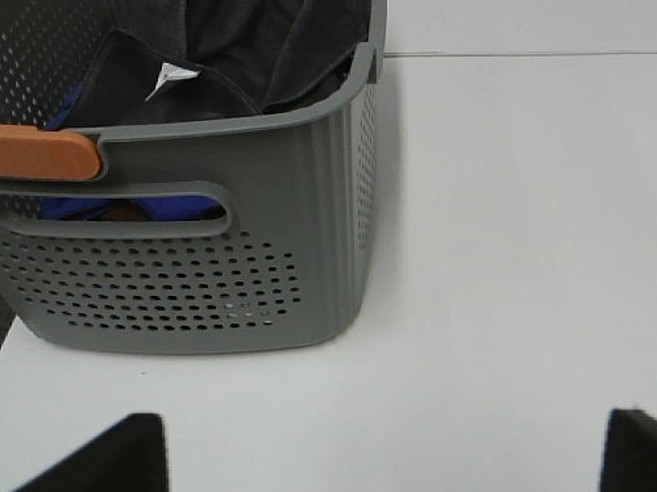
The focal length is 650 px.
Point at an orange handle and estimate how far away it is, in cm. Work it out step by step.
Position in the image: (32, 150)
Edges: (31, 179), (35, 127)
Size in the image = √((35 − 31)² + (179 − 127)²) = 52 px
Actual size ≈ 2.5 cm
Depth = focal length × actual size ÷ size in the image = 650 × 2.5 ÷ 52 = 31.2 cm
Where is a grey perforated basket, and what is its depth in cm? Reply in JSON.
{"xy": [191, 282], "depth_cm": 37.7}
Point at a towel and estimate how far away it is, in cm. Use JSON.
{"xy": [249, 54], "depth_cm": 55.1}
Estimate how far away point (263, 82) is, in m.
0.539
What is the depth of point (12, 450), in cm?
40.1
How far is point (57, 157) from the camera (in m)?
0.292
